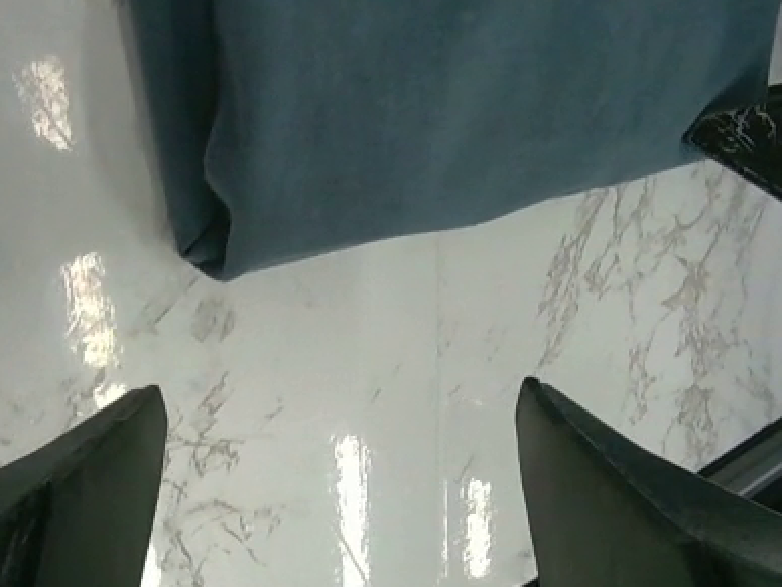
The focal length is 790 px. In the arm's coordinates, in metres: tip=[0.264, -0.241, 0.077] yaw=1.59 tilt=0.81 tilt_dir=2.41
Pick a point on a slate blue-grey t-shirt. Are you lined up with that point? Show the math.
Slate blue-grey t-shirt: pixel (412, 27)
Spot straight below the gripper: (183, 312)
Offset right in the picture ≈ 0.053 m
Offset up in the picture ≈ 0.068 m
Picture right, in the arm's axes = (cos(yaw), sin(yaw)) = (cos(1.59), sin(1.59)) = (-0.019, 1.000)
Picture up, in the arm's axes = (-sin(yaw), cos(yaw)) = (-1.000, -0.019)
Move = offset right × picture right + offset up × picture up = 0.053 × (-0.019, 1.000) + 0.068 × (-1.000, -0.019) = (-0.069, 0.052) m
Goal = tip + move = (0.264, -0.241) + (-0.069, 0.052) = (0.195, -0.189) m
Length of the move = √((-0.069)² + 0.052²) = 0.086 m
Lined up (within 0.02 m)? 0.086 ≥ 0.02, so no
